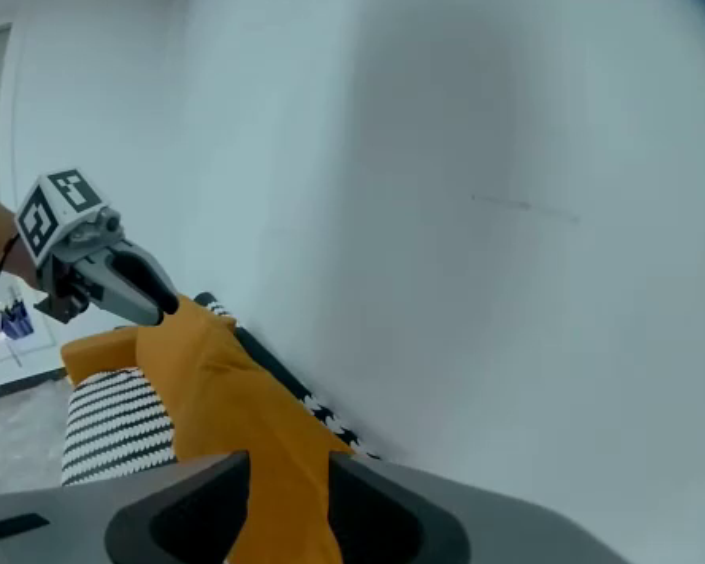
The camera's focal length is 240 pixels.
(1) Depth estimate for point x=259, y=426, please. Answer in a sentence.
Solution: Its depth is about 10.5 inches.
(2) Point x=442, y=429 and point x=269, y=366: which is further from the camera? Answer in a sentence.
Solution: That would be point x=269, y=366.
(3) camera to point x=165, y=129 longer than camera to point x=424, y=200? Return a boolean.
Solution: true
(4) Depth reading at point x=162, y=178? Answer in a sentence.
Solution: The camera is 43.9 inches from point x=162, y=178.
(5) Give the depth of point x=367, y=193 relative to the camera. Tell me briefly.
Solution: 12.6 inches.
